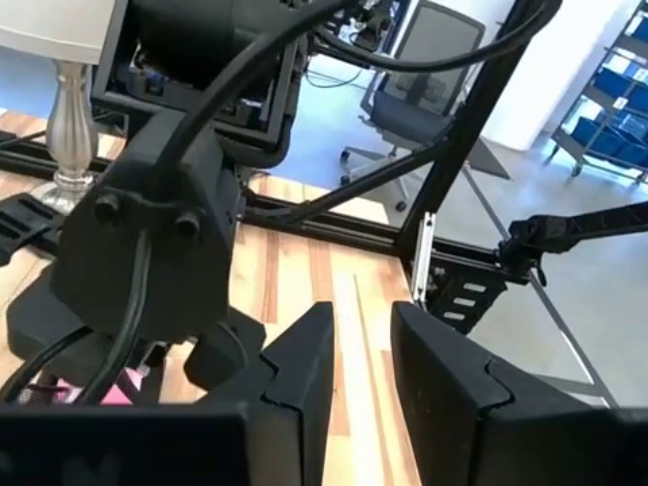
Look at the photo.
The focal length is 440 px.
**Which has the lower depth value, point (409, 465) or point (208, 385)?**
point (208, 385)

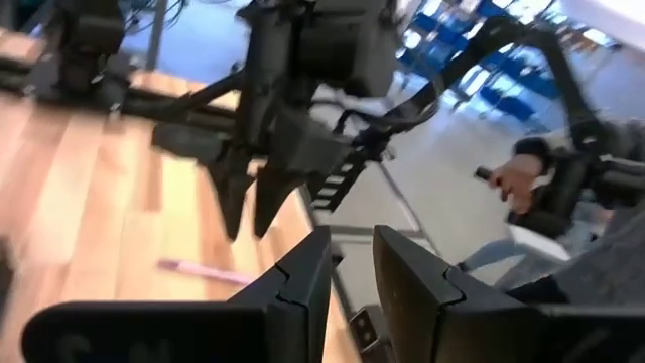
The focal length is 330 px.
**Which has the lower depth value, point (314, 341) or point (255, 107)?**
point (314, 341)

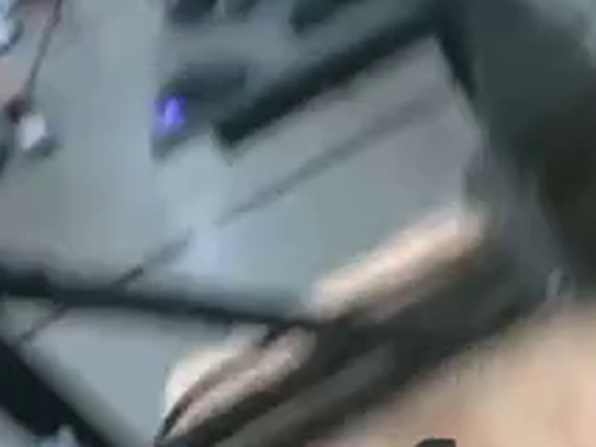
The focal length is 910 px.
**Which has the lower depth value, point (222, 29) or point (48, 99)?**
point (222, 29)

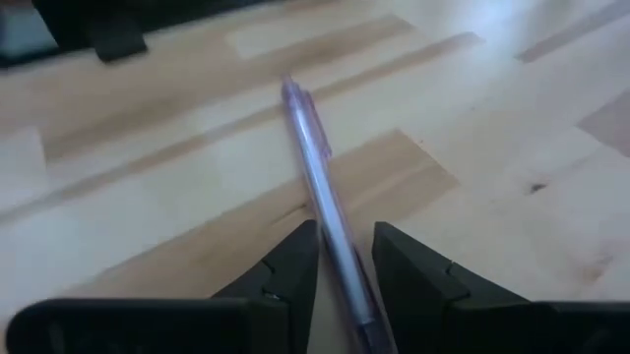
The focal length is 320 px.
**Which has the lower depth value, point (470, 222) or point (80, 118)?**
point (470, 222)

